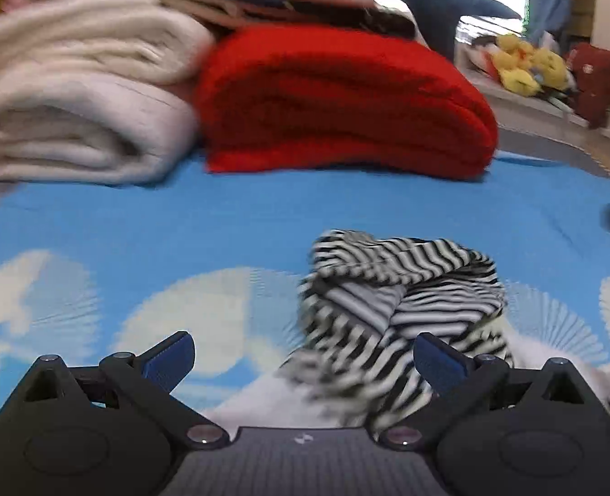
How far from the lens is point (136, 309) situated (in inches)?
12.15

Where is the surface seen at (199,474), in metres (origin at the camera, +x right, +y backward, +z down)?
(-0.018, -0.046, 0.039)

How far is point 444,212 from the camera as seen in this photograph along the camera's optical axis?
48.7 cm

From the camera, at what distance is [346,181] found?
54.2 cm

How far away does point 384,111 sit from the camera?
19.35 inches

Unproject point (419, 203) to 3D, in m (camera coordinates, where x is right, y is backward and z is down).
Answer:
(0.180, -0.502, -0.070)

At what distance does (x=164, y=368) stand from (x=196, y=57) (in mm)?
540

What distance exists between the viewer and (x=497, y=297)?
0.323m

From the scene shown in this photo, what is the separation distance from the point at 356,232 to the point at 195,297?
0.196 m

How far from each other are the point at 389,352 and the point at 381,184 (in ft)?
1.182

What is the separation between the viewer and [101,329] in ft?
0.930

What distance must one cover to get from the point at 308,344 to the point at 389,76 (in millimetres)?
402

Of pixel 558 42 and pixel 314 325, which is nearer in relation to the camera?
pixel 314 325

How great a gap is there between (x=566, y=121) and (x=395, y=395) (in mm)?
1293

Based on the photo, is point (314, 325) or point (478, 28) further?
point (478, 28)

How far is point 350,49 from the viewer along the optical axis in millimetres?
437

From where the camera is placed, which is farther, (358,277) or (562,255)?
(562,255)

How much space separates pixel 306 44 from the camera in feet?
1.435

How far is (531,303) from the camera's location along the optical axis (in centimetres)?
33.9

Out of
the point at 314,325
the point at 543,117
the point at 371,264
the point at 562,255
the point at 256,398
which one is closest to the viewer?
the point at 256,398

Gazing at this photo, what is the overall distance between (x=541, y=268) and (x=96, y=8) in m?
0.839

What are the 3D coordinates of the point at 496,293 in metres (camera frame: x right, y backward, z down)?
(0.216, -0.330, 0.051)

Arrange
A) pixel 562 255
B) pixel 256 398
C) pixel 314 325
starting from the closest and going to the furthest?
pixel 256 398, pixel 314 325, pixel 562 255
